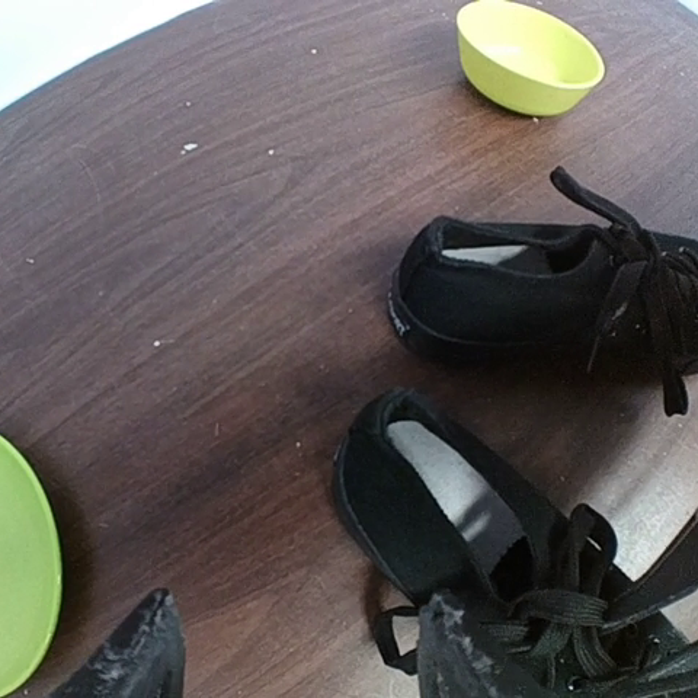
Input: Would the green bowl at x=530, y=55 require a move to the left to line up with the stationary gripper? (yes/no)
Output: yes
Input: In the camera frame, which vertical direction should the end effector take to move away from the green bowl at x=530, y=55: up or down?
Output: down
